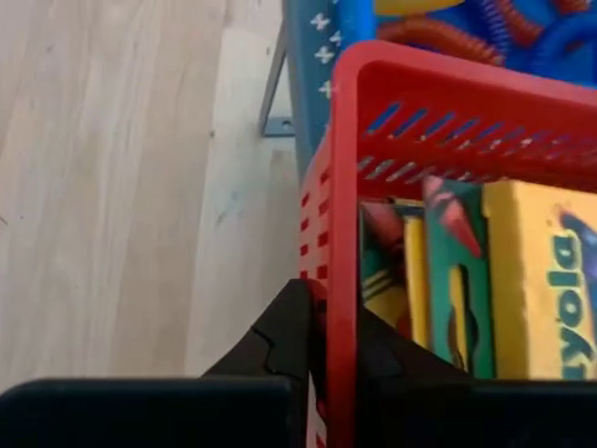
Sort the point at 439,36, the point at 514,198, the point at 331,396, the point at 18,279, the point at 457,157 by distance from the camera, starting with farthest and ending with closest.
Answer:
1. the point at 18,279
2. the point at 439,36
3. the point at 457,157
4. the point at 514,198
5. the point at 331,396

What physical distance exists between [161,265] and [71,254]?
6.0 cm

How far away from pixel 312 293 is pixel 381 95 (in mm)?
48

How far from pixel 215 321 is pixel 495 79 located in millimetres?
229

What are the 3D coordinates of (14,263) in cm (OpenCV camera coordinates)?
(-18.8, 2.6, 25.1)

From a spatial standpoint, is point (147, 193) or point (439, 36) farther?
point (147, 193)

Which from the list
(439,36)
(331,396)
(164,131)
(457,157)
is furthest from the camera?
(164,131)

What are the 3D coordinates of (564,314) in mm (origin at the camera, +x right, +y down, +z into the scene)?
(64, 22, 101)

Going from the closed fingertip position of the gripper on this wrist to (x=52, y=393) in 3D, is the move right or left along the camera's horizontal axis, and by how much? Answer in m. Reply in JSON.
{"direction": "left", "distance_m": 0.023}

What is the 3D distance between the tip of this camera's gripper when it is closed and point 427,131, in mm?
55

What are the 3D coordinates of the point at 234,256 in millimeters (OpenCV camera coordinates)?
(-46, 23, 284)

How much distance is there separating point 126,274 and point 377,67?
23.4 centimetres

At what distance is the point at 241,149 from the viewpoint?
30.3 cm

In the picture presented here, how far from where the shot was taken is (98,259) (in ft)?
0.864

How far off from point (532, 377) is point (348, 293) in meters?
0.054

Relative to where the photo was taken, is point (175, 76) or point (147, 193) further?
point (175, 76)

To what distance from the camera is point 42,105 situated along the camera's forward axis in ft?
0.910

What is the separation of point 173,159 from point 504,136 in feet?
0.758

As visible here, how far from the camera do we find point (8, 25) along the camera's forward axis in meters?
0.284

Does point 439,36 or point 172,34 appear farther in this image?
point 172,34

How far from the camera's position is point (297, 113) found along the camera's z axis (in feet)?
0.578

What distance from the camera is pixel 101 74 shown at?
29.2 cm

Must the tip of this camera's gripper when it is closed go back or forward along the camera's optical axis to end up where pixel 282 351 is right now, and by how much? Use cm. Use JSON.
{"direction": "back", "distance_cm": 4.4}

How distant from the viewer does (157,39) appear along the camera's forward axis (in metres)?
0.308

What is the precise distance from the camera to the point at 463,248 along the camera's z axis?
106 mm

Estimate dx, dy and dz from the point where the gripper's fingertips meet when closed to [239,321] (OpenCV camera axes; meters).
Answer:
(-0.043, 0.048, 0.166)

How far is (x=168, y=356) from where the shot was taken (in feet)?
0.853
